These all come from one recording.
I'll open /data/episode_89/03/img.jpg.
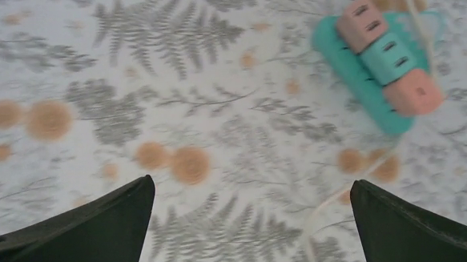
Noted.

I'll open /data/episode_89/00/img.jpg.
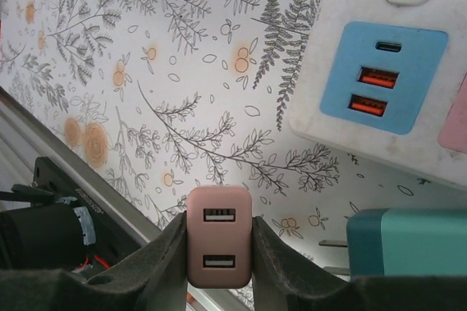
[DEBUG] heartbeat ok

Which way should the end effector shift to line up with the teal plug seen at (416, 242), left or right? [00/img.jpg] right
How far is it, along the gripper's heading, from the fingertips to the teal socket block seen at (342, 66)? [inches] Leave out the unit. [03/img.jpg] 8.1
